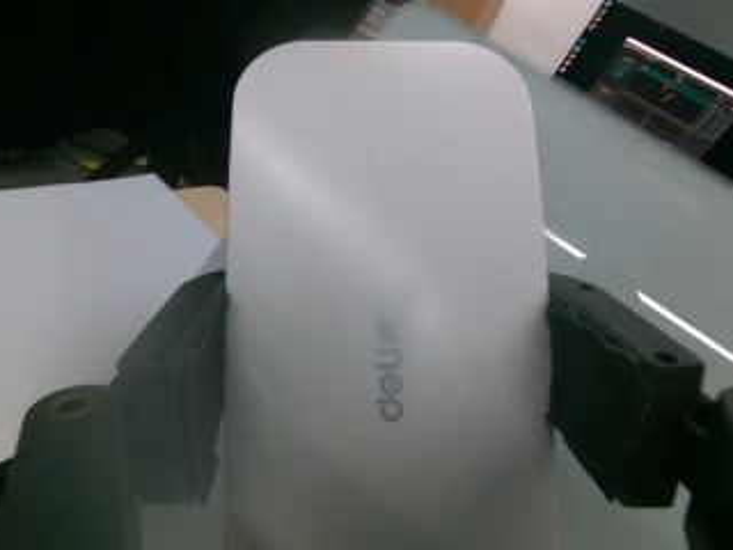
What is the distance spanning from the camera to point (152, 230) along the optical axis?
17.39 inches

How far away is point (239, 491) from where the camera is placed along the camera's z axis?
0.086 meters

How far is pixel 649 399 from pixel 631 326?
1.4cm

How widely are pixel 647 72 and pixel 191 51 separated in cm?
133.1

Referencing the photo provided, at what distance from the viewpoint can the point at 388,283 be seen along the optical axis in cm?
9.0

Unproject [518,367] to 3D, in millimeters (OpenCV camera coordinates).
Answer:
(27, 16, 89)

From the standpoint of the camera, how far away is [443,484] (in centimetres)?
8.6

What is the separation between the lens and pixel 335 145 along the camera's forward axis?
0.095m

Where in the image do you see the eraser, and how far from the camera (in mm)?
(385,285), 90 mm

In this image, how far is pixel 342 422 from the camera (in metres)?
0.086

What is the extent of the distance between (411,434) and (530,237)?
4.2cm

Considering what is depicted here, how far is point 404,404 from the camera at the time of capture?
87 mm

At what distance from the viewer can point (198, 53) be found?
1.450 meters

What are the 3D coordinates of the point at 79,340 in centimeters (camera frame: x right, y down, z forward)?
(-19.6, 4.4, 32.5)

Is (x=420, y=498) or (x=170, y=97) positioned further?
(x=170, y=97)

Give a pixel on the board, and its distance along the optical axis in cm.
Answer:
(388, 244), 9.2 cm

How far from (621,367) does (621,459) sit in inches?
0.52

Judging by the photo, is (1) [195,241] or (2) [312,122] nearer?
(2) [312,122]

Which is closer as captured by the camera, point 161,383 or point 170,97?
point 161,383
